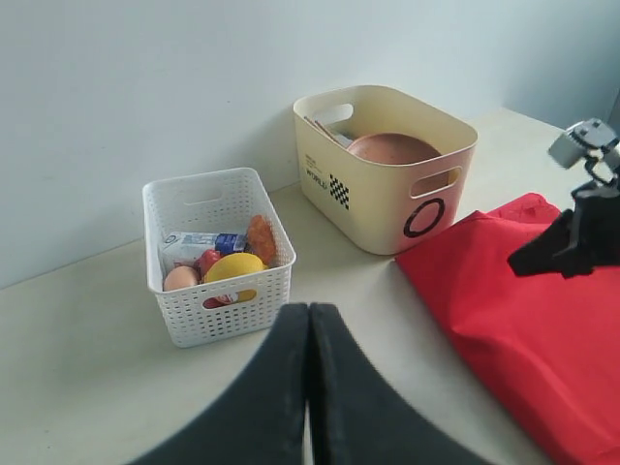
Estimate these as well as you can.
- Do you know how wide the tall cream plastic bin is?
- ~23.9 centimeters
